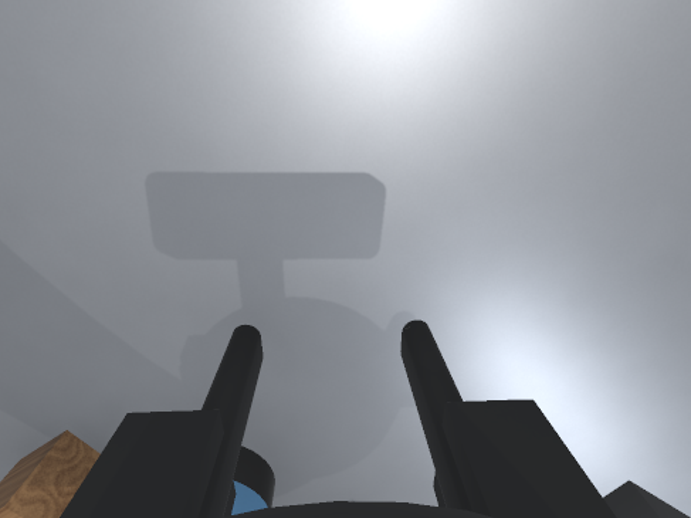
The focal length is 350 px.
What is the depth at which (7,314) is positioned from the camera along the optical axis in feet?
0.389

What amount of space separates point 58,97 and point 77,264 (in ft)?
0.166

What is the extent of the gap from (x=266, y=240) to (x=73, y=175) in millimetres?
59

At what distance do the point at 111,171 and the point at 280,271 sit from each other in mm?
58

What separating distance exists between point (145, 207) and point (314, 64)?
6.6 cm

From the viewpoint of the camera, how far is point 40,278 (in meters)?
0.114

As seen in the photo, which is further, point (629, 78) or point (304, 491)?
point (304, 491)

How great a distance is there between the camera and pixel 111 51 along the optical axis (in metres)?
0.090

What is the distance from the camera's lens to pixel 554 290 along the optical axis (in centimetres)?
12.4

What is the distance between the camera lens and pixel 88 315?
120 millimetres

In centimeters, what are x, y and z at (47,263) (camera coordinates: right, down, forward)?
(-9.7, 0.1, 11.2)

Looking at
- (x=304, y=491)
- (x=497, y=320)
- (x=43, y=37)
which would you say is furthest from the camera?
(x=304, y=491)

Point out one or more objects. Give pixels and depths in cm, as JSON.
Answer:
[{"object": "block", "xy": [39, 486], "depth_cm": 12.4}]

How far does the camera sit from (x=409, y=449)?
0.153 metres

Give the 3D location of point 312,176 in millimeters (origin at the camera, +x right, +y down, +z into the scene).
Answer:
(-10, -25, 105)

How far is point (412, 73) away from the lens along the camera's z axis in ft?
0.311

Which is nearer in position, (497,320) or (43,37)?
(43,37)

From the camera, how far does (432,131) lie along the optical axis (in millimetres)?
101
